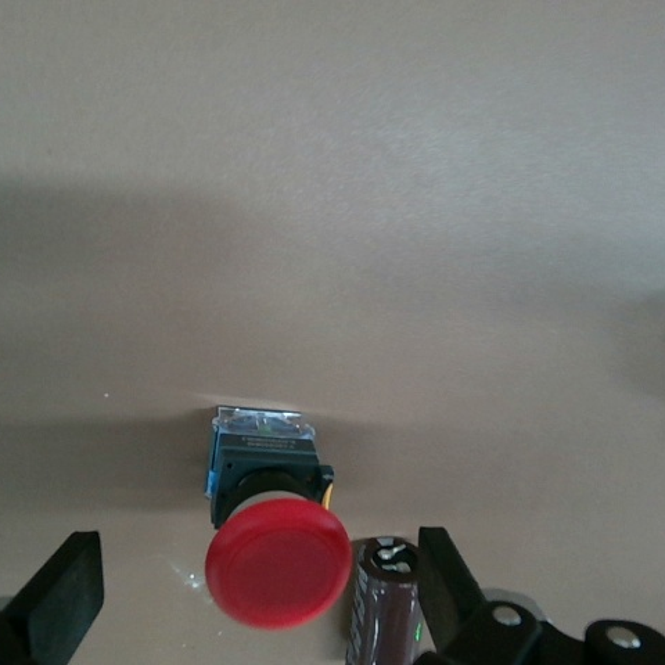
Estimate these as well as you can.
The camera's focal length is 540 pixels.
To set a cup at the far left of the pair in the image, next to which object should it go, the dark brown cylinder at (383, 606) or the red button at (277, 560)?
Answer:
The red button
If a sheet slid horizontally across the camera's lens and covered the dark brown cylinder at (383, 606) before the red button at (277, 560), which side did it come in from, left or right?
Answer:
Right
